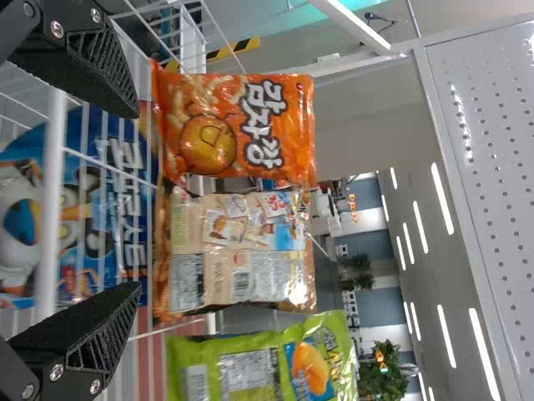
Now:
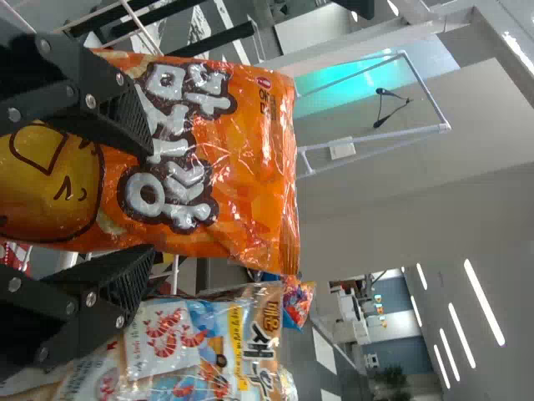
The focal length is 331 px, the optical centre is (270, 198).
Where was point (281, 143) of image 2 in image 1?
[307, 122]
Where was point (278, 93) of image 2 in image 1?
[306, 91]
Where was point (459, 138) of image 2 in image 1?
hidden
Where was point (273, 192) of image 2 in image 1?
[305, 150]
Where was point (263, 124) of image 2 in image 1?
[299, 113]
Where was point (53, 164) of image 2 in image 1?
[215, 142]
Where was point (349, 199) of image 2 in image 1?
[333, 114]
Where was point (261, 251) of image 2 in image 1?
[301, 178]
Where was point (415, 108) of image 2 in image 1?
[401, 28]
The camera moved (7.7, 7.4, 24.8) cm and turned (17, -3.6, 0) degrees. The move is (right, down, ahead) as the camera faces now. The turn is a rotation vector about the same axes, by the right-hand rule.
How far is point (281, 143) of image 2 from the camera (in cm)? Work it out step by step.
In image 1: (307, 122)
Lens distortion: small
With the camera's turn undone = (307, 122) rotated by (-17, 3.6, 0) degrees = (327, 221)
Disparity in y = 221 - 143 = 78 px
Pixels from centre = 221 - 198 = 23 px
Depth = (focal length * move down - pixels from centre * move ahead) / disparity = (331 * 7.4 - 23 * 24.8) / 78 = (2449.4 - 570.4) / 78 = 1879 / 78 = 24.1 cm
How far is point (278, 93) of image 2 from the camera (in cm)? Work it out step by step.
In image 1: (306, 91)
Lens distortion: small
With the camera's turn undone = (306, 91) rotated by (-17, 3.6, 0) degrees = (325, 192)
Disparity in y = 192 - 93 = 99 px
Pixels from centre = 192 - 198 = -6 px
Depth = (focal length * move down - pixels from centre * move ahead) / disparity = (331 * 7.4 - (-6) * 24.8) / 99 = (2449.4 - (-148.8)) / 99 = 2598.2 / 99 = 26.2 cm
